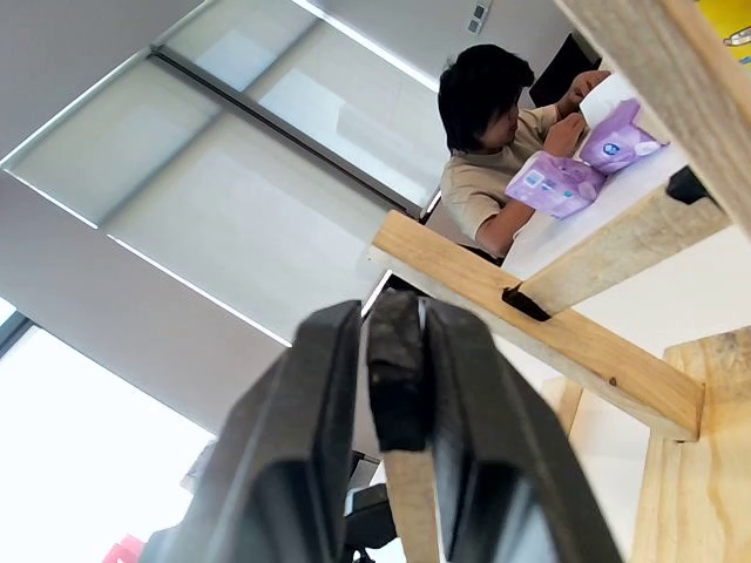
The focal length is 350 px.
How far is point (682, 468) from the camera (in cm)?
18.5
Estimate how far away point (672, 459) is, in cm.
19.3
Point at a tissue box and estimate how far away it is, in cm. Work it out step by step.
Location: (559, 187)
Endpoints: (522, 168), (592, 201)
Size in pixels = √((592 - 522)² + (201 - 168)²) = 77 px
Actual size ≈ 12.4 cm
Depth = focal length · actual size / size in pixels = 350 · 12.4 / 77 = 56.4 cm
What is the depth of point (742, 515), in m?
0.148
